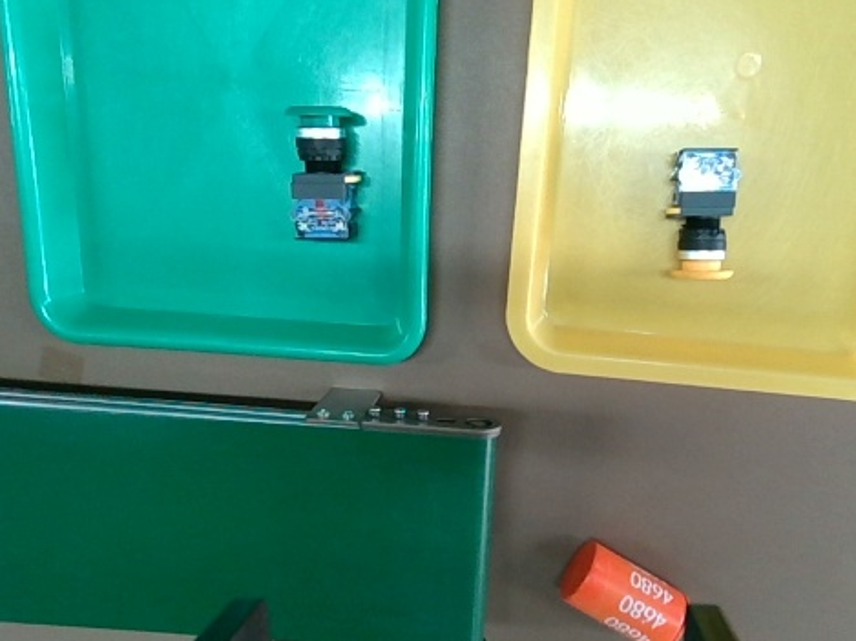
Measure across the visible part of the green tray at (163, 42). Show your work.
True span ≈ 24.9 cm
Opposite edges: (15, 143), (429, 143)
Span in pixels = 429 − 15 = 414 px
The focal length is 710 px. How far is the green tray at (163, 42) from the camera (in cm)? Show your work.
Distance from the camera = focal length × true span / span in pixels = 710 × 24.9 / 414 = 42.7 cm
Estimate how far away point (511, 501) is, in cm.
50.2
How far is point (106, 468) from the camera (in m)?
0.43
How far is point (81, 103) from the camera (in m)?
0.44
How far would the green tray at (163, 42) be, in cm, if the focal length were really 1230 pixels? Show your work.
Distance from the camera = focal length × true span / span in pixels = 1230 × 24.9 / 414 = 74.0 cm
